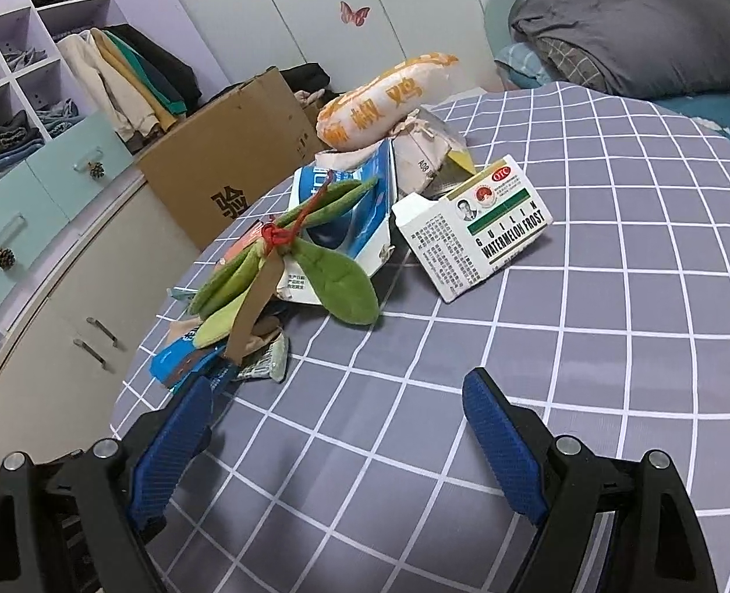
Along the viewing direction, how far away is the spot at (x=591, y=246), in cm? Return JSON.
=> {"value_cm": 16.9}
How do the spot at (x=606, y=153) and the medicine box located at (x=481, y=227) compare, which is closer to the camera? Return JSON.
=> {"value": "medicine box located at (x=481, y=227)"}
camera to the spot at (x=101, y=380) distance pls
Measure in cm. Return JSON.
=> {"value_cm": 67.2}
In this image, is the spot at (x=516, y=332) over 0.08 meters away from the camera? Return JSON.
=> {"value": true}
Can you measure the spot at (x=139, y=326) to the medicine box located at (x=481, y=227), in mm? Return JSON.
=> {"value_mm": 935}
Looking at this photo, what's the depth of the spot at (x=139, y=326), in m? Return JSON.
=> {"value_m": 0.827}
